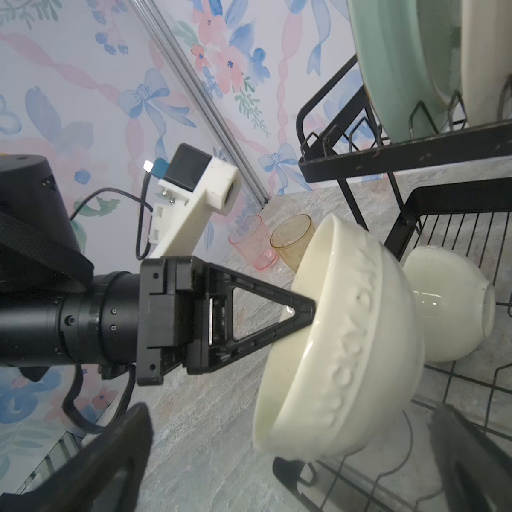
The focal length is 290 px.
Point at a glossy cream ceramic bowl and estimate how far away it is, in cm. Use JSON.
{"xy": [454, 295], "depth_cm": 23.8}
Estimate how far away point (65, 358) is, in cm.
17.7
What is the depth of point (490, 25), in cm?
12.7
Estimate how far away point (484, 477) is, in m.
0.069
